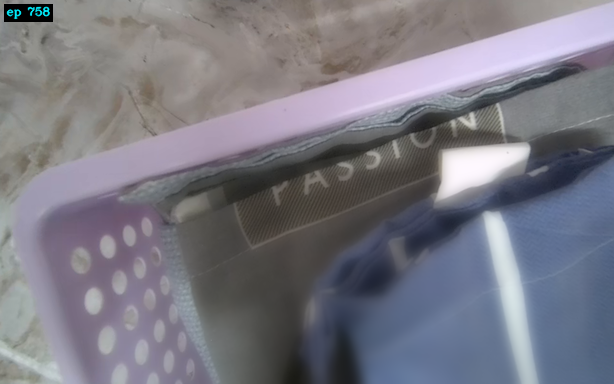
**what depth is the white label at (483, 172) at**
11.0 centimetres

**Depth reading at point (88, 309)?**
12.1 centimetres

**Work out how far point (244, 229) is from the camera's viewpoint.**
12.4 centimetres

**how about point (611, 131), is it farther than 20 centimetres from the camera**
Nope

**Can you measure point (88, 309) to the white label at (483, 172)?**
14.6 centimetres

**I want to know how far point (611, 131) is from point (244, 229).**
14.5 centimetres

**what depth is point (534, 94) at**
11.7 centimetres

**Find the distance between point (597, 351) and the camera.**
12.2 centimetres

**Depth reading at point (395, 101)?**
10.4 centimetres

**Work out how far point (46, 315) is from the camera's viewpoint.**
10.9 centimetres

